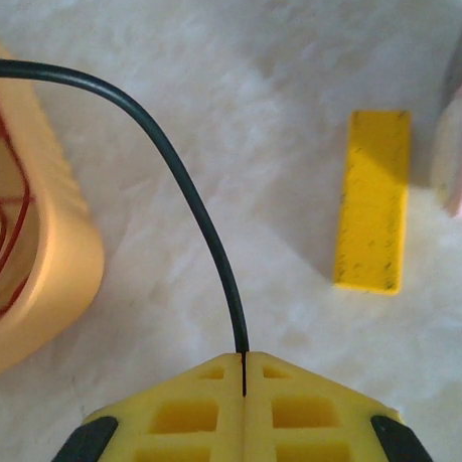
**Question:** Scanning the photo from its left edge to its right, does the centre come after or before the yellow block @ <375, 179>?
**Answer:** Before.

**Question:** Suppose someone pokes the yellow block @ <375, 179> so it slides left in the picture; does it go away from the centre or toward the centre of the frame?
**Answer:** Toward the centre.

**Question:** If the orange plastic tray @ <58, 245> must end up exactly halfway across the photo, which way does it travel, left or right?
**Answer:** Right.

